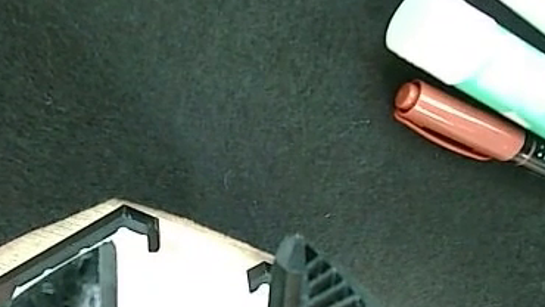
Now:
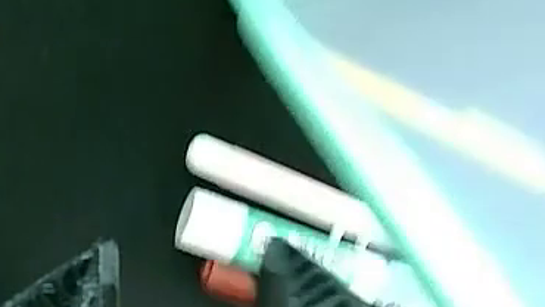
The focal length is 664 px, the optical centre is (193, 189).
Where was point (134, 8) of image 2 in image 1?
out of view
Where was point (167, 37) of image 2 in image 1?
out of view
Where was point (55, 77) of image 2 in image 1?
out of view
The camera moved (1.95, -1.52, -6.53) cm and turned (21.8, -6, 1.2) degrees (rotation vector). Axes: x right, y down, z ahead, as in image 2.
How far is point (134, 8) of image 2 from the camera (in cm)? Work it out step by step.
In image 1: out of view, so can't triangulate
Estimated depth ≈ 27.7 cm
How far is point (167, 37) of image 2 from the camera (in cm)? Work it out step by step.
In image 1: out of view, so can't triangulate
Estimated depth ≈ 27.4 cm
